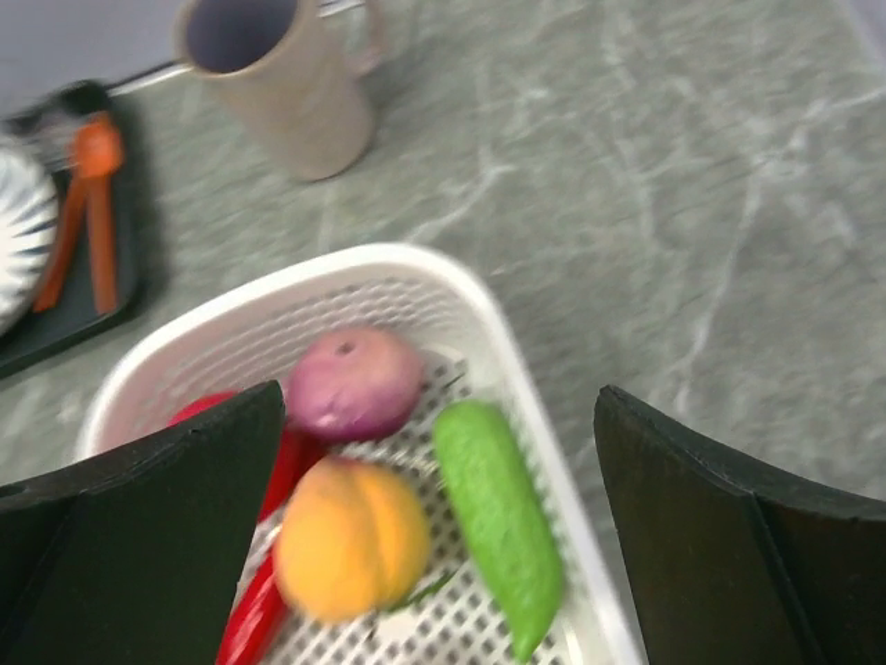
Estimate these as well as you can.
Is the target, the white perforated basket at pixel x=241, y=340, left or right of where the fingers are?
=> left
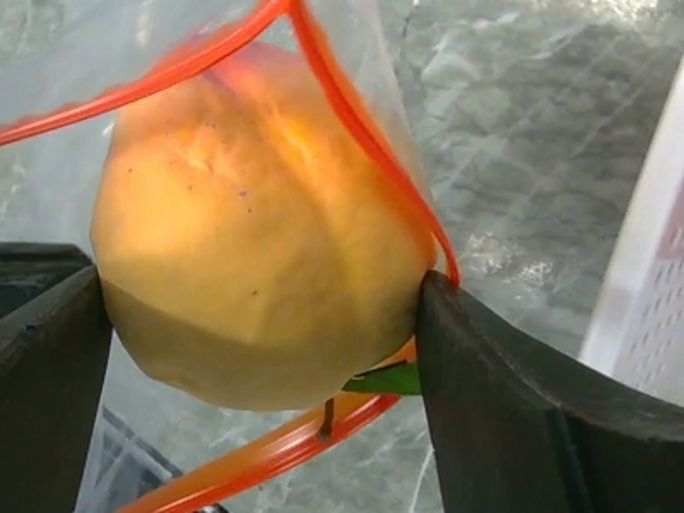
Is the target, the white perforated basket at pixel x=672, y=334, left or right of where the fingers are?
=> right
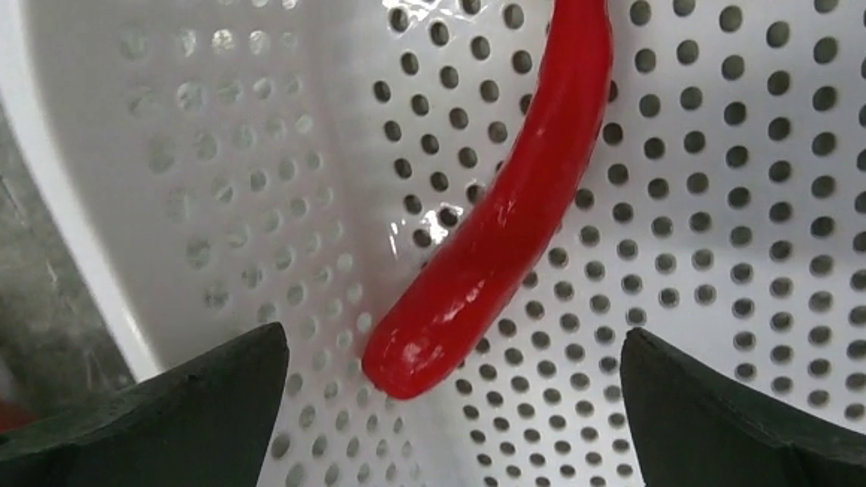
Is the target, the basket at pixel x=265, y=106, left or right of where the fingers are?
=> left
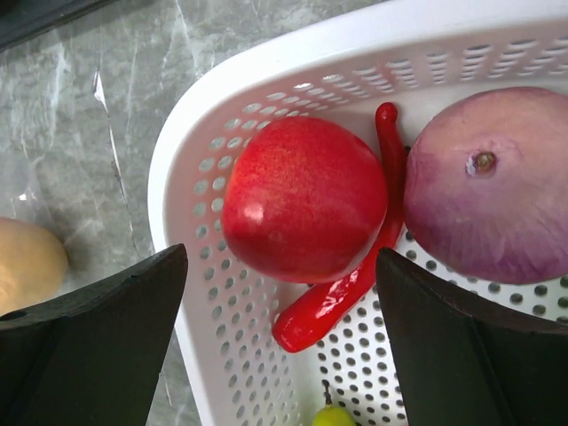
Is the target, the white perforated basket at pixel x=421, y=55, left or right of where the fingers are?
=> right
